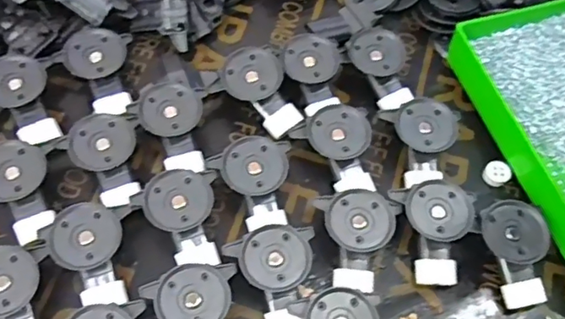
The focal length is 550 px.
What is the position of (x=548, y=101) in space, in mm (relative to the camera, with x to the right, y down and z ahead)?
(199, -41, 423)

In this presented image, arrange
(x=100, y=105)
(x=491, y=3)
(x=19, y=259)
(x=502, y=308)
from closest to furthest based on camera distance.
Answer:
(x=19, y=259) → (x=502, y=308) → (x=100, y=105) → (x=491, y=3)

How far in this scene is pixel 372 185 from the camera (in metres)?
0.386

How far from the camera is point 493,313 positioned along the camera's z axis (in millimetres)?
357

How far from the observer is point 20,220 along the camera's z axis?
35.5cm

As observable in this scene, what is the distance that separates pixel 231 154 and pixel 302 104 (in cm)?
7.6

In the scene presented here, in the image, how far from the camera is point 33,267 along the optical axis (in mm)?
327

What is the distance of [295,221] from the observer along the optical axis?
38.2cm

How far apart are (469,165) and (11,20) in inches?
14.12

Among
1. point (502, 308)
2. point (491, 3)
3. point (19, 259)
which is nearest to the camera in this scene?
point (19, 259)

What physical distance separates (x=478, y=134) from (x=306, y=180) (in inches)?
5.31

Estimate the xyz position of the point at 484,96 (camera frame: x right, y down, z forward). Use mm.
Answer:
(146, -45, 410)

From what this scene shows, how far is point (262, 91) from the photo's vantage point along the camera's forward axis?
1.327ft

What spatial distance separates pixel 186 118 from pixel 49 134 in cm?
9.9

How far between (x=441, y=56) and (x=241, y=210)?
0.696 ft

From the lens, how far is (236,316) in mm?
348

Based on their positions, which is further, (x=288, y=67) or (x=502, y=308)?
(x=288, y=67)

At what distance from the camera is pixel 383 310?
352 mm

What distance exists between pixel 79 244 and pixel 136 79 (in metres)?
0.151

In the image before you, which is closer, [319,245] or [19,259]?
[19,259]

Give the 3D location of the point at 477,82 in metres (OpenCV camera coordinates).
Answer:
(0.143, -0.055, 0.414)

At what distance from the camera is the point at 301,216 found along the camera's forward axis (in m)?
0.385

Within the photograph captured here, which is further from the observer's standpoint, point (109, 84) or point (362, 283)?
point (109, 84)
